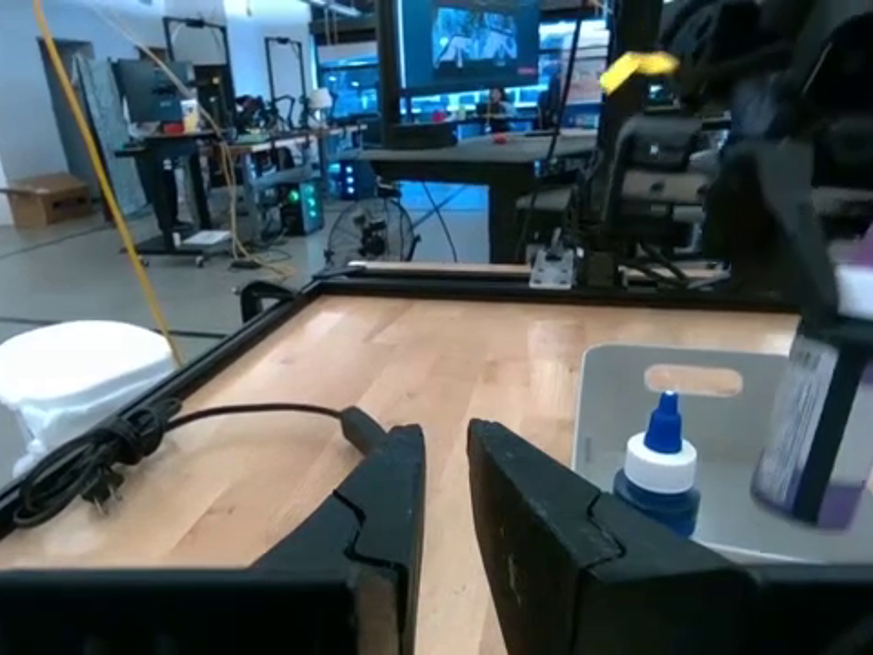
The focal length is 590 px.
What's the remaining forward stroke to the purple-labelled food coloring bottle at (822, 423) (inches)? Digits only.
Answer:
3.8
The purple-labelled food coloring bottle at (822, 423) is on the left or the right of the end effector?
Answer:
right
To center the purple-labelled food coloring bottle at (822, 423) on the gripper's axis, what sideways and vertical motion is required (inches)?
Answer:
6.0 to the right and 2.0 down
